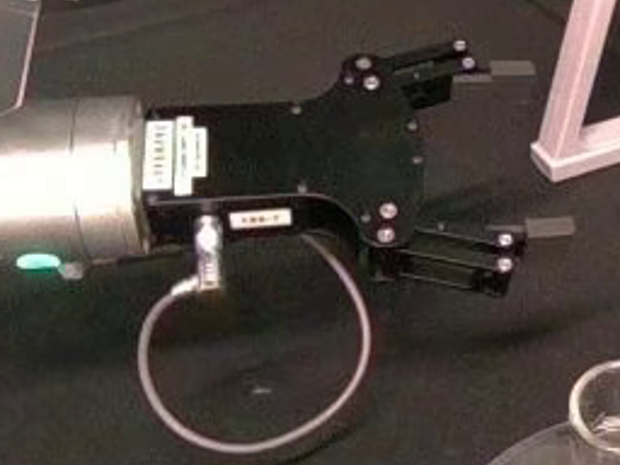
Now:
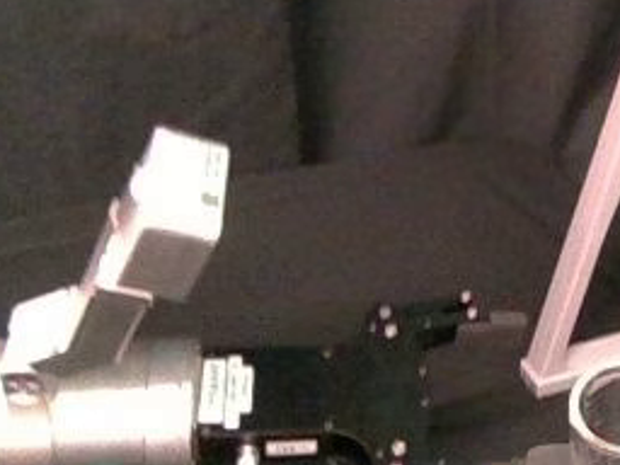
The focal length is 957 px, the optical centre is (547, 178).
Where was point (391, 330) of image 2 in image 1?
[372, 82]
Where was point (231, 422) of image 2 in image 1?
[182, 188]
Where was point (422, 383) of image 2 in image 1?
[413, 140]
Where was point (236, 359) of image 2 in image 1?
[185, 120]
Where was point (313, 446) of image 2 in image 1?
[287, 217]
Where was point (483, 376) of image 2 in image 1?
[488, 168]
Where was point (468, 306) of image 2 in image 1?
[464, 55]
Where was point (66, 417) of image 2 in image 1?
out of view
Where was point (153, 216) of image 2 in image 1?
out of view
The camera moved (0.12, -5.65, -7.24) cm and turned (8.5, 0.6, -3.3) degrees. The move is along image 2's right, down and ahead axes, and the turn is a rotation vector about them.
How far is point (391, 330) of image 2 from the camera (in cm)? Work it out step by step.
In image 1: (372, 82)
Lens distortion: small
Without the rotation = (372, 82) rotated by (-8.5, -0.6, 3.3) degrees = (364, 214)
Shift in y = 214 − 330 = -116 px
Pixels from centre = 214 − 178 = 36 px
Depth = (focal length × move down − pixels from centre × move ahead) / shift = (957 × (-5.65) − 36 × (-7.24)) / (-116) = (-5407.05 − (-260.64)) / (-116) = -5146.41 / (-116) = 44.4 cm
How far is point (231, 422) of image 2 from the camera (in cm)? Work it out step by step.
In image 1: (182, 188)
Lens distortion: small
Without the rotation = (182, 188) rotated by (-8.5, -0.6, 3.3) degrees = (162, 310)
Shift in y = 310 − 422 = -112 px
Pixels from centre = 310 − 178 = 132 px
Depth = (focal length × move down − pixels from centre × move ahead) / shift = (957 × (-5.65) − 132 × (-7.24)) / (-112) = (-5407.05 − (-955.68)) / (-112) = -4451.37 / (-112) = 39.7 cm
